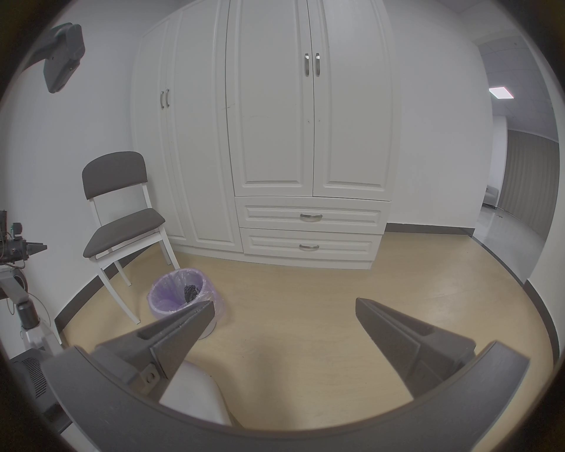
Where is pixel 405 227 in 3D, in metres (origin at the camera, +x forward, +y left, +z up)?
(1.231, -1.183, -0.016)

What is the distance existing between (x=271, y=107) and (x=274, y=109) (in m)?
0.018

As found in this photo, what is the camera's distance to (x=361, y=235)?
2.482ft

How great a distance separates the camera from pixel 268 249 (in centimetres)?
89.4

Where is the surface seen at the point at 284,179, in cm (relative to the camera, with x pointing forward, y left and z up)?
(69.8, -1.1, 22.0)

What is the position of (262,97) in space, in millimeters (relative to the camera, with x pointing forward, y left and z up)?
(540, 88, 561)

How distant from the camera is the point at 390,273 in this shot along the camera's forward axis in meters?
0.814

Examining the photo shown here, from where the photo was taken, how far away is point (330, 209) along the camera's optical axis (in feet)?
2.371

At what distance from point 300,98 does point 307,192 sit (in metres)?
0.424

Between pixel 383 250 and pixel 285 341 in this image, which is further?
pixel 383 250

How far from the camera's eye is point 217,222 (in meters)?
0.867

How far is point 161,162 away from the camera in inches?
29.23

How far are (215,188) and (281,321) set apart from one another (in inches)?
28.95

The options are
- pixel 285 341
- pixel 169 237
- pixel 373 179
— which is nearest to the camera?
pixel 285 341

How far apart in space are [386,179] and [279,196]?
20.51 inches

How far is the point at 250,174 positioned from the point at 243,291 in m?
0.601

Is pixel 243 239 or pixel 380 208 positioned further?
pixel 243 239

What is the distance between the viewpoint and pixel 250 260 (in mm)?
973

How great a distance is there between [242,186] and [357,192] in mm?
558

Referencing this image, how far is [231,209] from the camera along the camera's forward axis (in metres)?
0.812

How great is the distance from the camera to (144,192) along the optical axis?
70.7 cm

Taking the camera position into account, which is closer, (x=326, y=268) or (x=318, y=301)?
(x=318, y=301)

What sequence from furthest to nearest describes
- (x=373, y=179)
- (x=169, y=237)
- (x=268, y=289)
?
1. (x=169, y=237)
2. (x=268, y=289)
3. (x=373, y=179)
